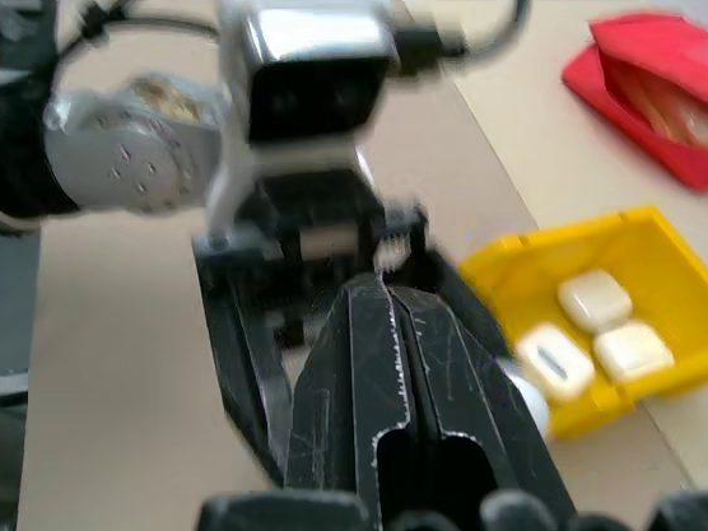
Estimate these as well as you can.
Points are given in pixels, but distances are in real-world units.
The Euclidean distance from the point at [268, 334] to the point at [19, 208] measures 19 cm.
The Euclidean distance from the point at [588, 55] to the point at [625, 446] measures 44 cm.
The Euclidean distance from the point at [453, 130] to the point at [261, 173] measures 37 cm.
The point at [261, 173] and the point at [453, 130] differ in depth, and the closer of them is the point at [261, 173].
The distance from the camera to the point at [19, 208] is 25 cm.
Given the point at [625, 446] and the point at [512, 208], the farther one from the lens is the point at [512, 208].
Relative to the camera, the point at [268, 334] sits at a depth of 13 cm.
